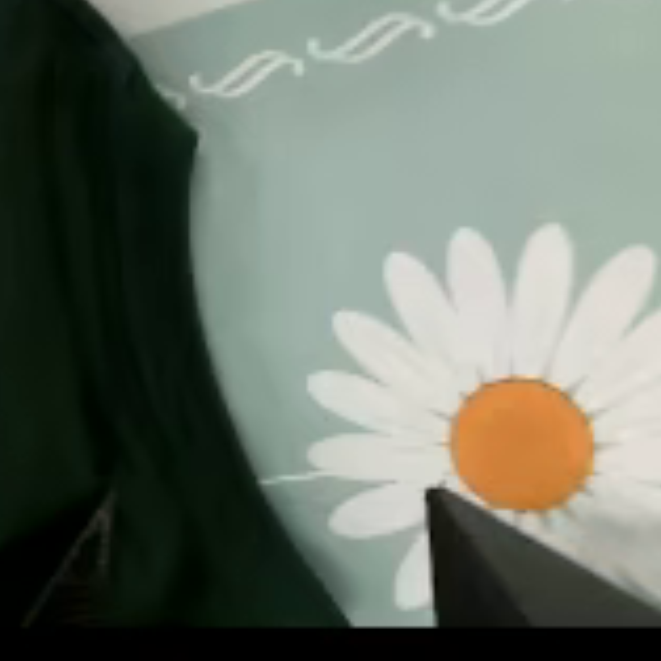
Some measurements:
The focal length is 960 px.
### Distance from camera to the surface at (612, 107): does it exceed 0.49 m?
no

### Depth to the surface at (637, 566), please. Answer in meters.
0.266

### How far is the surface at (515, 44) from where the picture was taken in meters?
0.249

